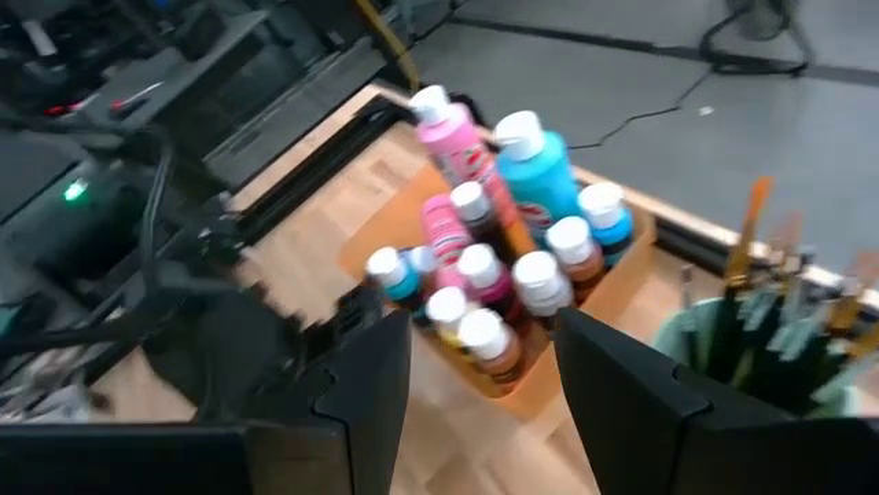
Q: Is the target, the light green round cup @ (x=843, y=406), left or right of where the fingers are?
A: right
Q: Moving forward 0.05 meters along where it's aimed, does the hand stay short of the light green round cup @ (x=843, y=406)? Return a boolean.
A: true
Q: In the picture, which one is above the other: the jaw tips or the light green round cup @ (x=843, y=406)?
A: the jaw tips
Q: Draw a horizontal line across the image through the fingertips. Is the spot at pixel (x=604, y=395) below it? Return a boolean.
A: true
